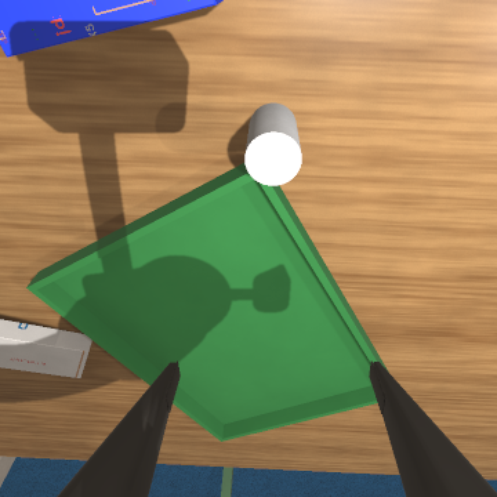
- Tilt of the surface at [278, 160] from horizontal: 0 deg
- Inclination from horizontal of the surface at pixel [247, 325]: 0 deg
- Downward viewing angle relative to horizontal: 53 deg
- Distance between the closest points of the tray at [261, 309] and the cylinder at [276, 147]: 0.4 cm
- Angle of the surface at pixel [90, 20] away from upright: 90 deg
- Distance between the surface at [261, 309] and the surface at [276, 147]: 18.6 cm
